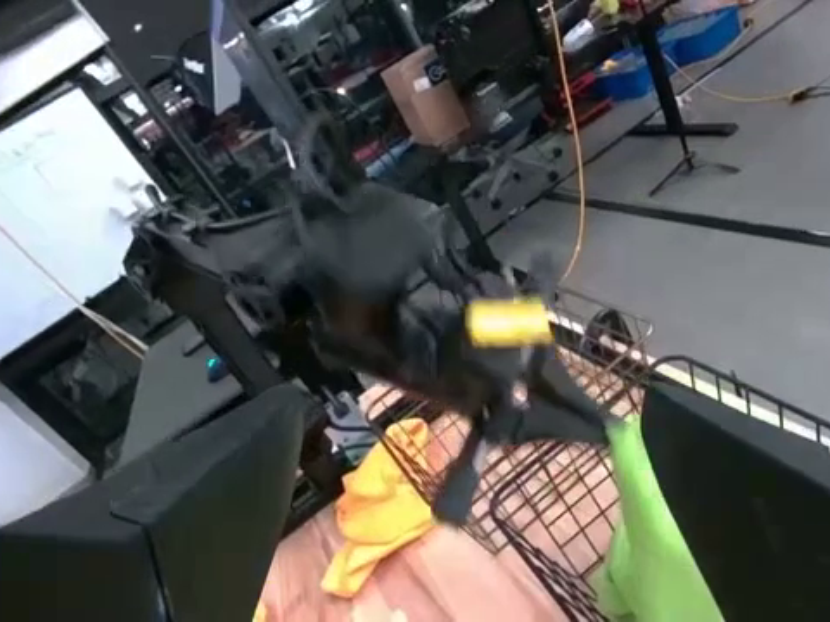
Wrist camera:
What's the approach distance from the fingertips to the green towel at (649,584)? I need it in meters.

0.175 m forward.

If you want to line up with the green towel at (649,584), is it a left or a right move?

Right.

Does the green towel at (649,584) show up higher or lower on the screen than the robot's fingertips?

Lower.

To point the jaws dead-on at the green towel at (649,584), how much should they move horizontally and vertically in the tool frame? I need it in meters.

0.130 m right, 0.229 m down.

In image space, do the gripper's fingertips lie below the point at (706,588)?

No.

